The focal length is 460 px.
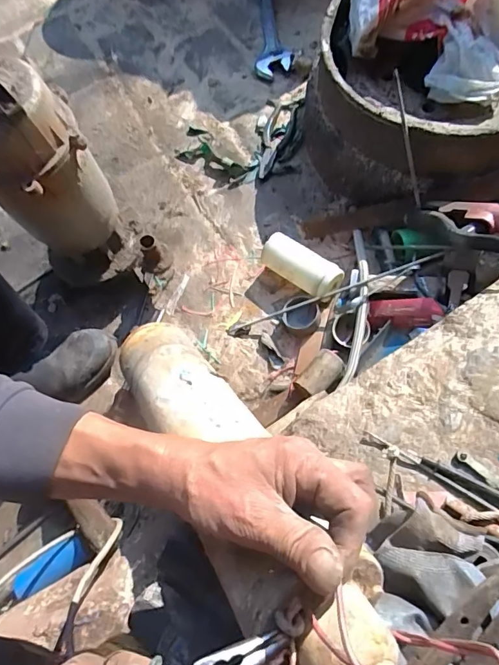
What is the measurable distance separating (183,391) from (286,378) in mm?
227

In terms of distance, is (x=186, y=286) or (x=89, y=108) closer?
(x=186, y=286)

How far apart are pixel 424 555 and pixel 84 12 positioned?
135.1 centimetres

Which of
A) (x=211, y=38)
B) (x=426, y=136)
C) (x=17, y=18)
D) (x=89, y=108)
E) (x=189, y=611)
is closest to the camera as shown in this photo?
(x=189, y=611)

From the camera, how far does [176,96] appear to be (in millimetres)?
966

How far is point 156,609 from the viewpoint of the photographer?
370 millimetres

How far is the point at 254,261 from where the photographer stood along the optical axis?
761 millimetres

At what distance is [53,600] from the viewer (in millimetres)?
458

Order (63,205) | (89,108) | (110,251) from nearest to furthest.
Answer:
(63,205) → (110,251) → (89,108)

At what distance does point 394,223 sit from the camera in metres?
0.709

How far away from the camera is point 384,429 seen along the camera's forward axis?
447mm

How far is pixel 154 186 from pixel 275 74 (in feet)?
1.157

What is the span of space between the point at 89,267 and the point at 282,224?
317 mm

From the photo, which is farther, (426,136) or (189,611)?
(426,136)

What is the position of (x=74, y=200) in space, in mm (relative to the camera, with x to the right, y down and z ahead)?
(-208, -156, 577)

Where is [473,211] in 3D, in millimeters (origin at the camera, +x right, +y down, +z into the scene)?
(298, -159, 596)

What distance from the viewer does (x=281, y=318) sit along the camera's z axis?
0.693 meters

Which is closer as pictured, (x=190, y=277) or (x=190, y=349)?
(x=190, y=349)

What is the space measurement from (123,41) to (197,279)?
66.7cm

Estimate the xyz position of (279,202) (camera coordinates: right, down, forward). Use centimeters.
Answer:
(5.4, -22.1, 80.1)

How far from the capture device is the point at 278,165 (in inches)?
33.01

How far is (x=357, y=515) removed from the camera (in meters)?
0.237

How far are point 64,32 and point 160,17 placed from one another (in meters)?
0.237
